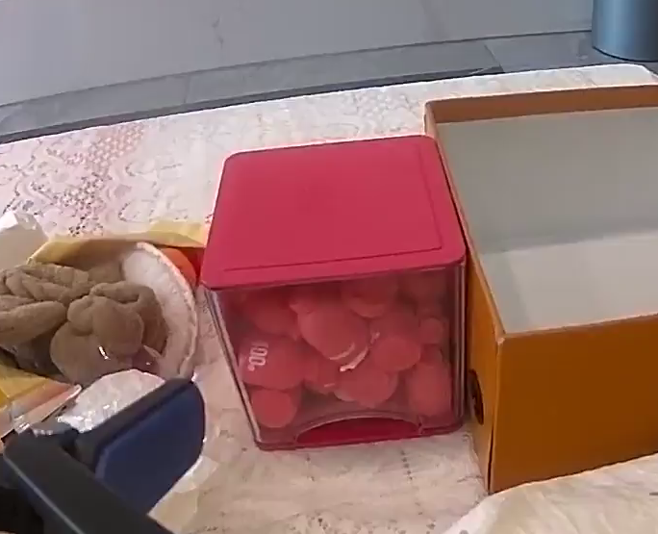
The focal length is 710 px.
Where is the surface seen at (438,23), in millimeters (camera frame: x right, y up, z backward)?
(279, 641, -1818)

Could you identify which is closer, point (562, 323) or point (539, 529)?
point (539, 529)

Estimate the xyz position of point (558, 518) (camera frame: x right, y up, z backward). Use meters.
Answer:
(0.070, -0.081, -0.212)

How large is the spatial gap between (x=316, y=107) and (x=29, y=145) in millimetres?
305

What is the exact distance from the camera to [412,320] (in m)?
0.340

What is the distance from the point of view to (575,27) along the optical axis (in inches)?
72.11

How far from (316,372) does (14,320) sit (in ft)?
0.546

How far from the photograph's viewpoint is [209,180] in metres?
0.609

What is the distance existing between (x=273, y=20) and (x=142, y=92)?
386mm

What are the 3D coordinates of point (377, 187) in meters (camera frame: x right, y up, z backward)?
(0.024, 0.040, -0.360)

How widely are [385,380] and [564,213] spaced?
0.659ft

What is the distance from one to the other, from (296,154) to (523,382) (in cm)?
18.1

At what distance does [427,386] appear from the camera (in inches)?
14.22

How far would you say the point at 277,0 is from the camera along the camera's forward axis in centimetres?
175.2

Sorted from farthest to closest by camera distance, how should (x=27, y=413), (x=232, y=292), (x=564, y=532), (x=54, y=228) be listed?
(x=54, y=228)
(x=27, y=413)
(x=232, y=292)
(x=564, y=532)

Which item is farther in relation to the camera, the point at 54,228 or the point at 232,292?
the point at 54,228

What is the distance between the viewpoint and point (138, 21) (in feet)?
5.753

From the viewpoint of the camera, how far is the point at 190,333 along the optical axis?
43.1cm

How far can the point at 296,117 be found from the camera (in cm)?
68.5

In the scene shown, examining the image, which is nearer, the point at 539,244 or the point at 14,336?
the point at 14,336

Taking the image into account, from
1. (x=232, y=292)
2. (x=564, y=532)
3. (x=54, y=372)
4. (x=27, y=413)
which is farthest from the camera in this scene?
(x=54, y=372)

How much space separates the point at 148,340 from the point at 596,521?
278 mm

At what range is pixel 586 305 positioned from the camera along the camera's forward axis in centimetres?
43.8
